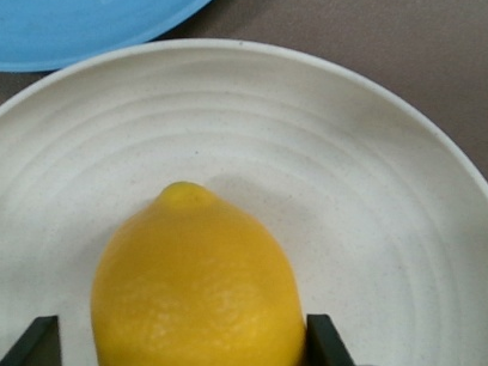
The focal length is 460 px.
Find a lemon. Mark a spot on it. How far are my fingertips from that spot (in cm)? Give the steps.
Where the fingertips would meet: at (183, 327), depth ≈ 16.4 cm
Lemon: at (196, 313), depth ≈ 12.0 cm
Forward = object depth - fingertip depth = 12.0 - 16.4 = -4.4 cm
Right of the fingertips ≈ 0.6 cm
Down from the fingertips ≈ -1.9 cm
Total distance = √(forward² + right² + down²) = √((-4.4)² + 0.6² + (-1.9)²) = 4.8 cm
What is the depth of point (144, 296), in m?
0.123
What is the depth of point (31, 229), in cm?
17.2
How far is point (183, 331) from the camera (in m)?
0.119
